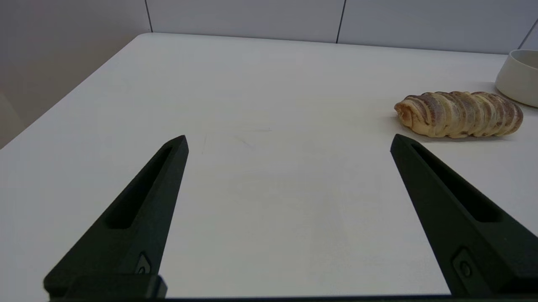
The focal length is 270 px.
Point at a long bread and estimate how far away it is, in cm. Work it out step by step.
Location: (459, 113)
Edge pixels: (458, 91), (458, 138)
Apparent size = 138 − 91 = 47 px
Actual size ≈ 5.9 cm
Depth = focal length × actual size ÷ apparent size = 270 × 5.9 ÷ 47 = 33.9 cm
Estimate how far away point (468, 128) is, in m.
0.324
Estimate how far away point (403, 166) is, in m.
0.115
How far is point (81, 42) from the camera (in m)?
0.602
